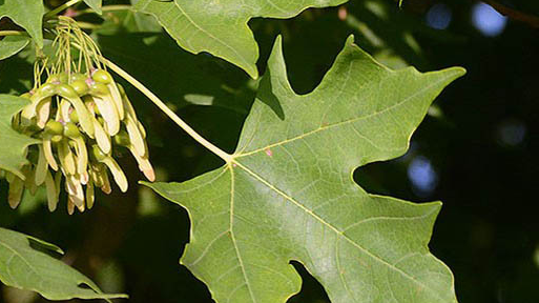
Q: I need the actual distance from the bunch of hanging seeds near (75, 126) to the thin stem near (169, 113), not the on-screen one. Measure in m. Reply in plain English.
A: About 0.044 metres.
Q: Please tell me the depth of the leaf midrib near (339, 231) as seen from the camera. Measure in m. Reply in plain English.
A: Close to 0.504 metres.
Q: How wide does the hand have to open to take the bunch of hanging seeds in m? Reply in plain English.
A: I'd say 0.062 metres.
Q: How long is the thin stem near (169, 113) please in m? Reply in plain English.
A: Roughly 0.061 metres at its longest.
